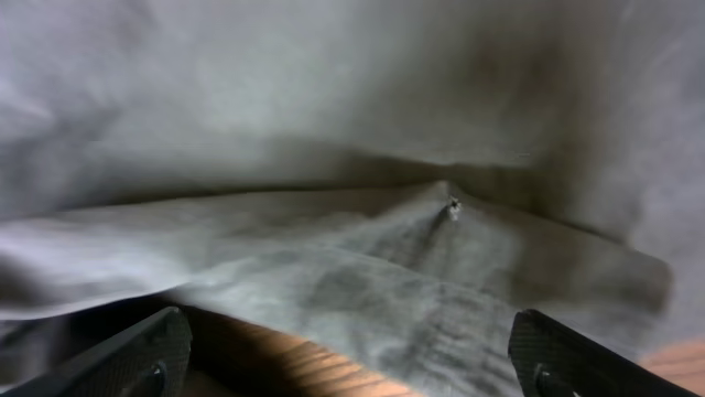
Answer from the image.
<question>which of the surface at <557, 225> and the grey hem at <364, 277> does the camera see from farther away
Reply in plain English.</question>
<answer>The grey hem at <364, 277> is more distant.</answer>
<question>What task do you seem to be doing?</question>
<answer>Handling or folding a piece of cloth</answer>
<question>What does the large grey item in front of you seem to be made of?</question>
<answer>It seems to be made of soft woven fabric, possibly denim.</answer>
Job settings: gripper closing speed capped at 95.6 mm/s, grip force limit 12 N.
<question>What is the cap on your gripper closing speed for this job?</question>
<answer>The gripper closing speed is capped at 95.6 mm/s.</answer>
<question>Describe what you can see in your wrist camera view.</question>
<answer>Crumpled grey fabric fills most of the view, with a folded, seamed edge running across it and a small pale speck near the middle. A brown, wood-like surface shows below the cloth. Two dark gripper fingers reach in from the bottom corners.</answer>
